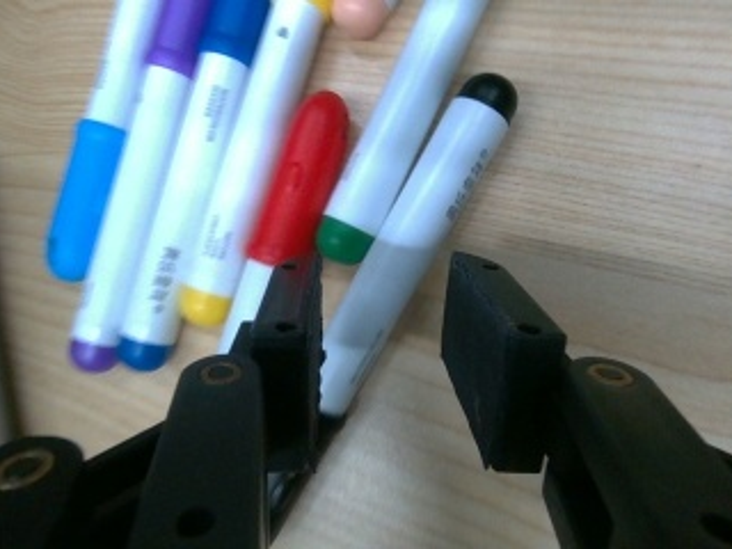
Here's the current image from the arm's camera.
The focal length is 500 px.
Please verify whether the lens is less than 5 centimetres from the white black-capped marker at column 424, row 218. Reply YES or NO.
NO
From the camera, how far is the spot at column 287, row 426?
7.7 centimetres
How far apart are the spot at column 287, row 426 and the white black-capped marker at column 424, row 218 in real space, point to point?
6.1 centimetres
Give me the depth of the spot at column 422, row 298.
13.1 centimetres
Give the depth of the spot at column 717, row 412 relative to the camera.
11.4 centimetres
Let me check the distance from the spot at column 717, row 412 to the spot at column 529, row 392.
6.8 centimetres
